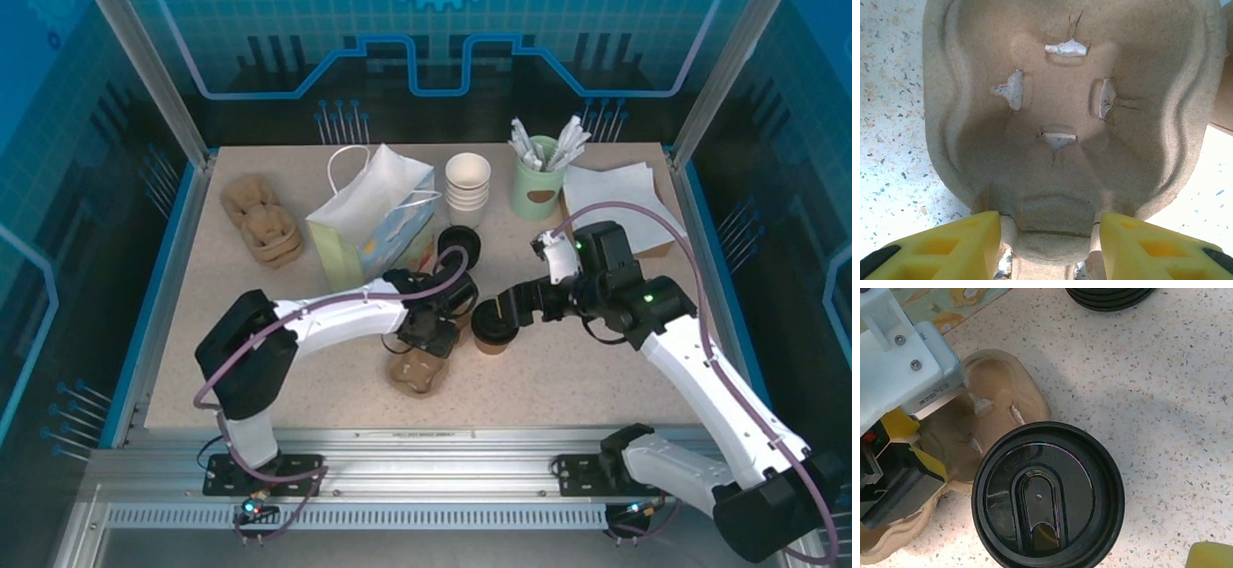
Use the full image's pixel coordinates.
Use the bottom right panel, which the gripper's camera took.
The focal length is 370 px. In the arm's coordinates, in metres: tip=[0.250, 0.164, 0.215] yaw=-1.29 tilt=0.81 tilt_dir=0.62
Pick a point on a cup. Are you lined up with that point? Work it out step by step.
Cup: at (1047, 500)
Spot straight below the gripper: (1079, 547)
Offset right in the picture: about -0.015 m
Offset up in the picture: about 0.024 m
Picture right, in the arm's axes = (cos(yaw), sin(yaw)) = (cos(-1.29), sin(-1.29)) = (0.277, -0.961)
Picture up, in the arm's axes = (-sin(yaw), cos(yaw)) = (0.961, 0.277)
Move = offset right * picture right + offset up * picture up = -0.015 * (0.277, -0.961) + 0.024 * (0.961, 0.277) = (0.019, 0.021) m
Goal = tip + move = (0.250, 0.164) + (0.019, 0.021) = (0.269, 0.185) m
Distance to move = sqrt(0.019^2 + 0.021^2) = 0.028 m
Lined up (within 0.02 m)? 0.028 >= 0.02, so no
